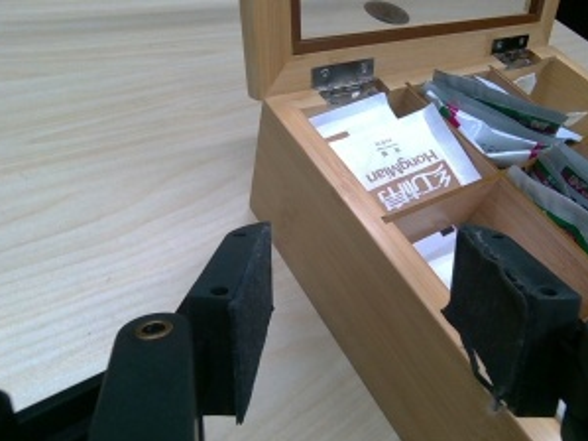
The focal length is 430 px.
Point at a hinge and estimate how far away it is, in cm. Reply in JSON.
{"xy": [341, 81], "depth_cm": 21.0}
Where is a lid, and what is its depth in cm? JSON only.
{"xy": [303, 34], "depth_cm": 19.7}
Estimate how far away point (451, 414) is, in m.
0.149
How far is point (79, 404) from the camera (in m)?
0.065
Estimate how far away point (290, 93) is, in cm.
19.7
